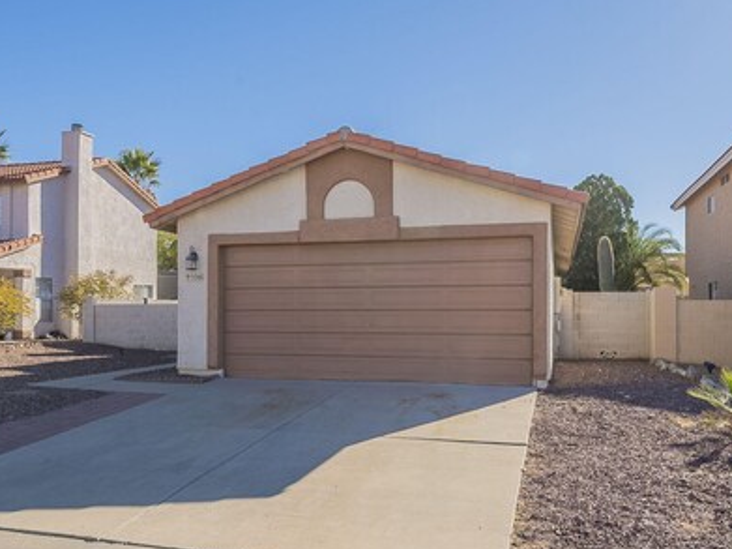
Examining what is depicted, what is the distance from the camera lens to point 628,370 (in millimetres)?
14579

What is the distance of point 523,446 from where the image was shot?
698cm

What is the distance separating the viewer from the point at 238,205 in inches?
475

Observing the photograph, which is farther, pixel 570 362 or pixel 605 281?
pixel 605 281

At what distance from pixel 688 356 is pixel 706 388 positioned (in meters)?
6.14

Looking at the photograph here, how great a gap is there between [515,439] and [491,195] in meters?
4.81

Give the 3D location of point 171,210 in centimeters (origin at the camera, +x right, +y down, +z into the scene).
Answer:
(-347, -113, 1214)

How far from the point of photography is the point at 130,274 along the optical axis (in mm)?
27580

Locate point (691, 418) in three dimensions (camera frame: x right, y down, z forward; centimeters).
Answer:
(400, 178, 854)

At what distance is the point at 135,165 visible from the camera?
123ft

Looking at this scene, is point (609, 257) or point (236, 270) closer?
point (236, 270)

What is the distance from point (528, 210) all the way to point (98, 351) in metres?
13.8

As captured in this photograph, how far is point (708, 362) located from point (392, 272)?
725 centimetres

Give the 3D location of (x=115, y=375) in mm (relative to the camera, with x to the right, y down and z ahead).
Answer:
(-4750, 1914, 12748)

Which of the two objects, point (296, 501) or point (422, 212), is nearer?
point (296, 501)

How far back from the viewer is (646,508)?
509 cm

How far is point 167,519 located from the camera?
16.1 feet

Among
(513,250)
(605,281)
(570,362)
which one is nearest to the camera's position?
(513,250)

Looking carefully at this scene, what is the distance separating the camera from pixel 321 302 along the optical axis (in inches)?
460

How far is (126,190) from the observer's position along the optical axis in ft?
91.1

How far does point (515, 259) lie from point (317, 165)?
12.0 ft

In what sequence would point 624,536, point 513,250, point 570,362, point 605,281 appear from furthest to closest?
point 605,281 > point 570,362 > point 513,250 > point 624,536

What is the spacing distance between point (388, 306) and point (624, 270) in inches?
780
